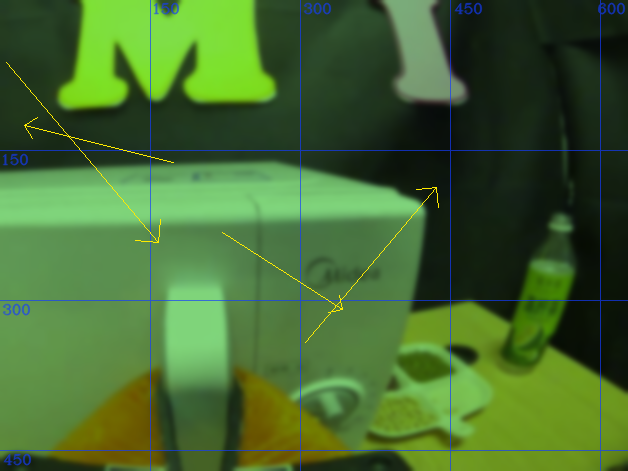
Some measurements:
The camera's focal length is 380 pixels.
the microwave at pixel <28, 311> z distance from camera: 10.5 cm
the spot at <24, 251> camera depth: 10.1 cm
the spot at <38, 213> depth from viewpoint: 10.4 cm
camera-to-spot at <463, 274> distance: 66.5 cm
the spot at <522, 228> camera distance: 66.2 cm
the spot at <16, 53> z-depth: 36.5 cm
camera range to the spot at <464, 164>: 63.8 cm
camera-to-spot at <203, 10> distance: 47.8 cm
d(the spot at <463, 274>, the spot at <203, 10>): 69.4 cm
